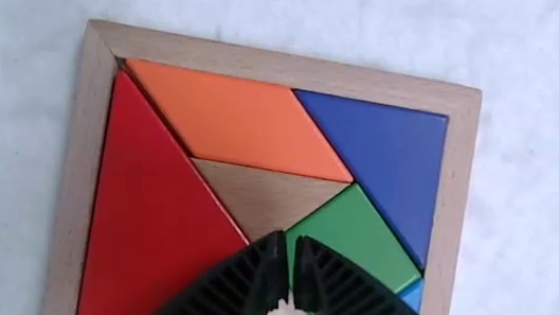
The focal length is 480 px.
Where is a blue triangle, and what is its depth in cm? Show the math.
Location: (392, 157)
Endpoints: (357, 182), (447, 118)
Size in pixels = sqrt((447 - 357)**2 + (182 - 118)**2) = 110 px
Actual size ~ 3.3 cm
Depth = focal length * actual size / size in pixels = 480 * 3.3 / 110 = 14.4 cm
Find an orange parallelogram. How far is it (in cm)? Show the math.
Location: (233, 120)
Endpoints: (232, 163), (247, 80)
Size in pixels = sqrt((247 - 232)**2 + (163 - 80)**2) = 84 px
Actual size ~ 2.5 cm
Depth = focal length * actual size / size in pixels = 480 * 2.5 / 84 = 14.3 cm
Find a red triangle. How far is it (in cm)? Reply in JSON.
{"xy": [144, 227], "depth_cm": 14.3}
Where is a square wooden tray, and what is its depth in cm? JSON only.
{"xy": [455, 206], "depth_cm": 14.4}
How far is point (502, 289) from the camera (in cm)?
15.1
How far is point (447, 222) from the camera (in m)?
0.144
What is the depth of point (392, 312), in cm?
10.0
